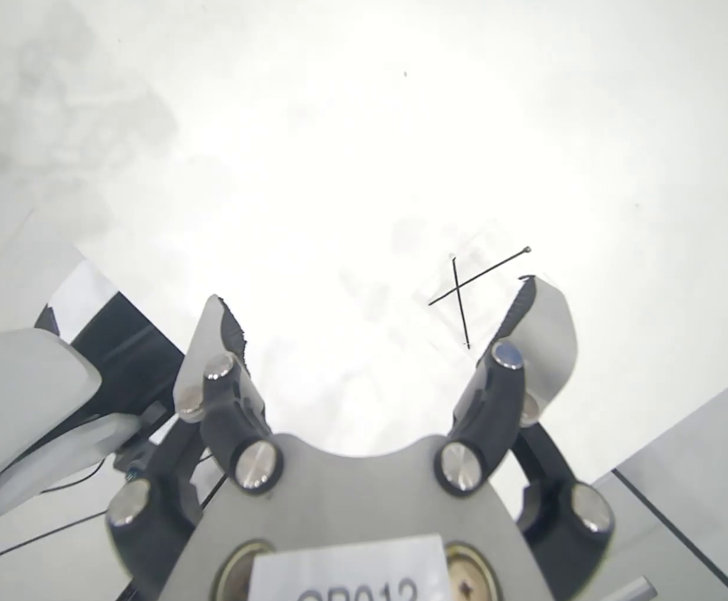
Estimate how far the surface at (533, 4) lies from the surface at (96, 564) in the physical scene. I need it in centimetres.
216.8

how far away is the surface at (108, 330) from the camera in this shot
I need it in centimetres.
57.1

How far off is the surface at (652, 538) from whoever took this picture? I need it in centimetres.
77.3

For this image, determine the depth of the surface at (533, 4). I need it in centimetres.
19.2

